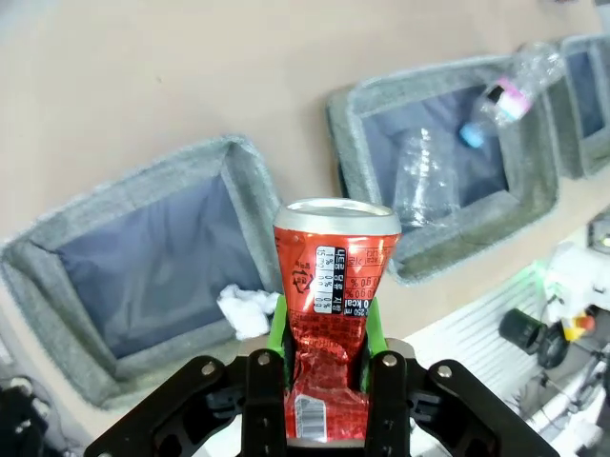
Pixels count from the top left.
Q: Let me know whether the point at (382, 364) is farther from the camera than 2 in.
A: Yes.
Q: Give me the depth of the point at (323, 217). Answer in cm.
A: 10.8 cm.
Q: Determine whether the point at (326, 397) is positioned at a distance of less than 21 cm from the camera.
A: Yes.
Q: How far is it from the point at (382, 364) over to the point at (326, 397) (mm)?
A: 31 mm.
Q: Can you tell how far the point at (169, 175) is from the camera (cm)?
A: 33.3 cm.
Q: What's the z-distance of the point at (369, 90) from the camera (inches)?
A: 14.5 in.
